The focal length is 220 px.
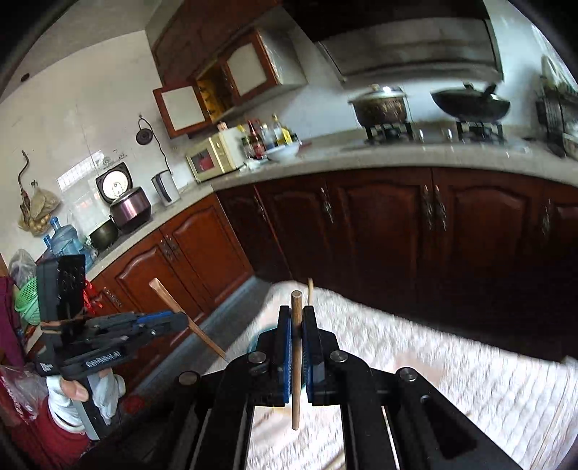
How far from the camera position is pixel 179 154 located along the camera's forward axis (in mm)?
1539

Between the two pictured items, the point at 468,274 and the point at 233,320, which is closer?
the point at 468,274

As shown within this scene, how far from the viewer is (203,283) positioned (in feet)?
4.408

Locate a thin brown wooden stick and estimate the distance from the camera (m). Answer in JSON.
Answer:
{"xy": [296, 358], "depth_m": 0.118}

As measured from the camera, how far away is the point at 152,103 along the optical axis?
1.225 metres

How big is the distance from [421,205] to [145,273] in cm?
132.5

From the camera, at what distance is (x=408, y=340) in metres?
0.348

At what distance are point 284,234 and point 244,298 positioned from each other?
65.2 cm

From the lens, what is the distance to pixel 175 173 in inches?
61.10

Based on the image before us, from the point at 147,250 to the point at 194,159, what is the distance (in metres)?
0.865

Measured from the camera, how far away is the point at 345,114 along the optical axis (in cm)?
107.0

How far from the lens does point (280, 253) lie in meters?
1.287

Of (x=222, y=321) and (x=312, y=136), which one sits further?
(x=222, y=321)

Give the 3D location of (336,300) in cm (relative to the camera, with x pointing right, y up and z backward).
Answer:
(10.1, -9.7, -48.7)

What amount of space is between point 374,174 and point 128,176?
59.55 inches

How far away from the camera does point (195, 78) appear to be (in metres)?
1.121

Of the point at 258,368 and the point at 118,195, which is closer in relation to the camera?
the point at 258,368

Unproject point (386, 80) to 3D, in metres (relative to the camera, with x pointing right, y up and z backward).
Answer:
(0.489, 0.906, -0.794)
